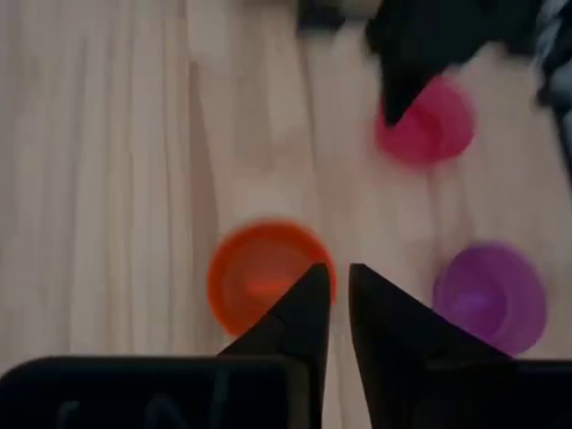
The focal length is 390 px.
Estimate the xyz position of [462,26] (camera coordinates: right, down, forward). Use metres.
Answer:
(0.106, -0.112, 0.224)

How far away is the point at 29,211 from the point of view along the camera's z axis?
41.2 centimetres

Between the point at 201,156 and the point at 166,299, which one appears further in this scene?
the point at 201,156

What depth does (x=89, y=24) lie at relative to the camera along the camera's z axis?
0.482 metres

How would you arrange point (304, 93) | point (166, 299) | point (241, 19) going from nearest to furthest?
point (166, 299), point (304, 93), point (241, 19)

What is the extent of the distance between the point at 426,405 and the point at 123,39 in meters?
0.533

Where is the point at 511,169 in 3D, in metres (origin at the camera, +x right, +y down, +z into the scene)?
(0.289, -0.057, 0.474)

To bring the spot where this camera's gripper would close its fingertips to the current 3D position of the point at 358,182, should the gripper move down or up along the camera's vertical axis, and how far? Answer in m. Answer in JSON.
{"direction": "up", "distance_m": 0.056}

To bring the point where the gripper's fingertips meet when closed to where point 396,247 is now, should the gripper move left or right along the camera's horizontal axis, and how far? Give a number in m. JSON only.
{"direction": "right", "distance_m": 0.107}

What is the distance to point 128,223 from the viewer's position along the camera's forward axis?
415 millimetres

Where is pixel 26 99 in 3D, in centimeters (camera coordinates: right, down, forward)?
(-28.8, -12.8, 44.7)

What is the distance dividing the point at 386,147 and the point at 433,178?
0.225 ft

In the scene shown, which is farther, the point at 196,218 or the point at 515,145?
the point at 515,145

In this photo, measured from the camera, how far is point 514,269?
1.327 ft

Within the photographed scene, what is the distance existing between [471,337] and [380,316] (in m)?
0.017

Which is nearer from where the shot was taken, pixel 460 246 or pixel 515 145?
pixel 460 246

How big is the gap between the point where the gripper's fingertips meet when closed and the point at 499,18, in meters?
0.207

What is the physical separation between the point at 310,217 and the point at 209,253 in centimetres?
11.4

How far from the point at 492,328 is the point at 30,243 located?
496 millimetres

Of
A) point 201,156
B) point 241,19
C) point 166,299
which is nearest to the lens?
point 166,299

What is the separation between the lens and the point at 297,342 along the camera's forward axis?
0.063 m

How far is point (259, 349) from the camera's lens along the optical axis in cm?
6.1

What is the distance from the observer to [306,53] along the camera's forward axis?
0.494 metres

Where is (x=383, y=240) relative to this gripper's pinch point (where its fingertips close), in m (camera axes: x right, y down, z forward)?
(0.092, 0.009, 0.318)

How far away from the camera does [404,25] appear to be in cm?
24.7

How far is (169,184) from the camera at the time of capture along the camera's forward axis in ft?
1.371

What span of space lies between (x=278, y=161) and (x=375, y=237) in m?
0.139
